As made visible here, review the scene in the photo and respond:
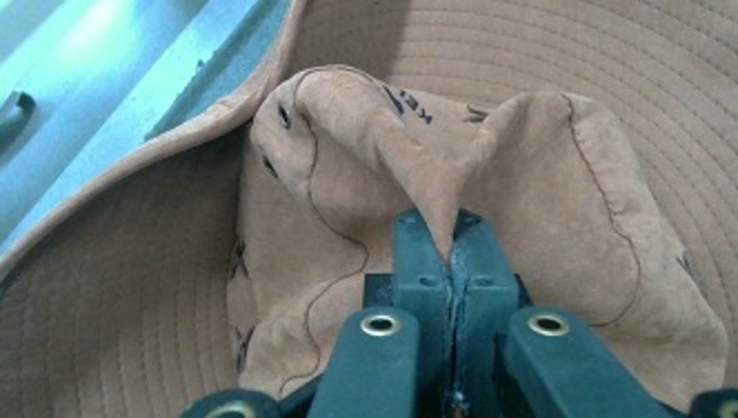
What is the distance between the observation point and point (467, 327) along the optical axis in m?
0.08

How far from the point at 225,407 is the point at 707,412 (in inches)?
2.32

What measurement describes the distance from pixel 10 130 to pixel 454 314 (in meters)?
2.00

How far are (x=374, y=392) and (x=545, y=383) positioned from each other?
0.072 ft

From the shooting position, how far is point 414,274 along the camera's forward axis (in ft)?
0.28

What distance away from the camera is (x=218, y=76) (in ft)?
5.04

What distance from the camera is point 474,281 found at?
0.08 m

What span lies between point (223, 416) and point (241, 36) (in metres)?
1.70

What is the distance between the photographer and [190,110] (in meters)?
1.50

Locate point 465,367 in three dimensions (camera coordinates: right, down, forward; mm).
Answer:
(17, 28, 83)

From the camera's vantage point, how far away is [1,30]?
1.19m

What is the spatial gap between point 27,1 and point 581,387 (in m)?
1.53

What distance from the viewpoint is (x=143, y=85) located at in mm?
1610

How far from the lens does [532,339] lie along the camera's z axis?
0.222 ft

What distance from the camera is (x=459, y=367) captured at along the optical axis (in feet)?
0.28

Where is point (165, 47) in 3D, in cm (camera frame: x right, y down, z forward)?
(-68.9, -54.7, 167.3)

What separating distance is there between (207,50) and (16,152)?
0.71m

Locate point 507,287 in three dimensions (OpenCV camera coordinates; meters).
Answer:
(0.024, 0.013, 0.081)
